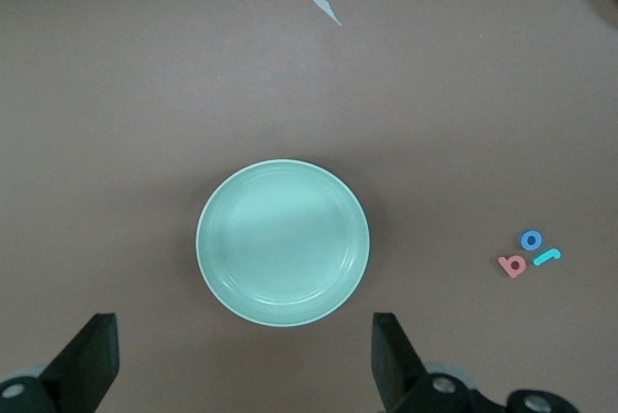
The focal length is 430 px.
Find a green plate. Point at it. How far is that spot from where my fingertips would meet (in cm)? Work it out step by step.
Where the fingertips would meet: at (246, 322), depth: about 16.4 cm
Green plate: at (283, 232), depth: about 51.3 cm
Ahead = object depth - fingertip depth = 51.3 - 16.4 = 34.9 cm
Right of the fingertips: about 2.3 cm
Down from the fingertips: about 2.4 cm
Total distance = sqrt(ahead^2 + right^2 + down^2) = sqrt(34.9^2 + 2.3^2 + 2.4^2) = 35.1 cm
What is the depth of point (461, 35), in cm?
49.0
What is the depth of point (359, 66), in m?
0.494
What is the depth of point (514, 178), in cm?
50.9
